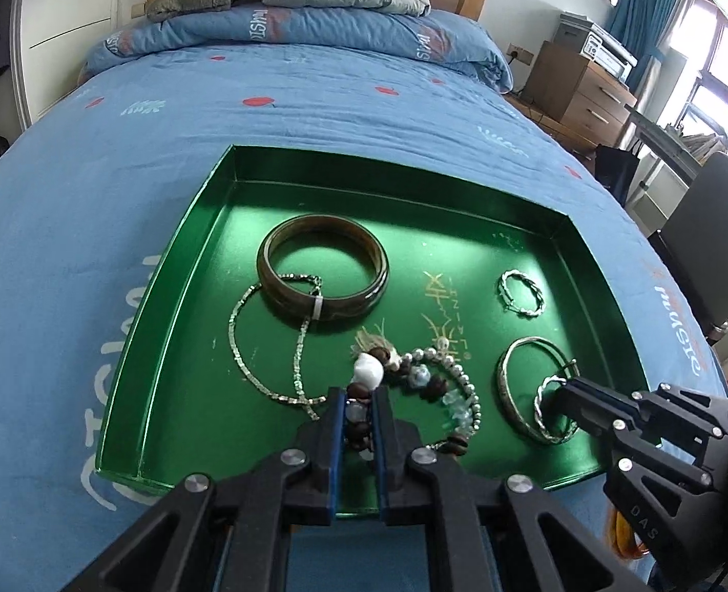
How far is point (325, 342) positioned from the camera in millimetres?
153

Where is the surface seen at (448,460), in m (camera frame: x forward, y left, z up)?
(0.073, -0.023, -0.043)

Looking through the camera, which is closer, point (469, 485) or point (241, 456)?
point (469, 485)

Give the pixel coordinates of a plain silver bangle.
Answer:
(511, 378)

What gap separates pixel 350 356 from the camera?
0.496ft

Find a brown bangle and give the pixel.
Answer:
[321, 272]

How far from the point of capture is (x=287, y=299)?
15.1 cm

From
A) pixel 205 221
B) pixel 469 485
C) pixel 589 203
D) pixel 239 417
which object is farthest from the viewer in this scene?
pixel 589 203

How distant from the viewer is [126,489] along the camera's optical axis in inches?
3.42

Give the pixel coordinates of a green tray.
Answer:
[168, 296]

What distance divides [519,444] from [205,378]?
16.1 centimetres

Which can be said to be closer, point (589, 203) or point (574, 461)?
point (574, 461)

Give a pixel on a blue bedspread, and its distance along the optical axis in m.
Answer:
[311, 96], 0.382 m

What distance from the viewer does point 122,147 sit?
239 mm

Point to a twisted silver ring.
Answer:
(542, 403)

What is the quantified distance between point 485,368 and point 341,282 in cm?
9.5

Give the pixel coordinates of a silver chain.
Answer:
(240, 357)

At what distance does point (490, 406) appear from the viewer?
0.488 feet

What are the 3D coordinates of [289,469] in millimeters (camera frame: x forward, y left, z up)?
(67, 18, -42)

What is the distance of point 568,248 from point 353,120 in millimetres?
281

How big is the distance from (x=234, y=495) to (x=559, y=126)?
5.773ft

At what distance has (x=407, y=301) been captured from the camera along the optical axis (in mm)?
180

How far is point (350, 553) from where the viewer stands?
0.10 m
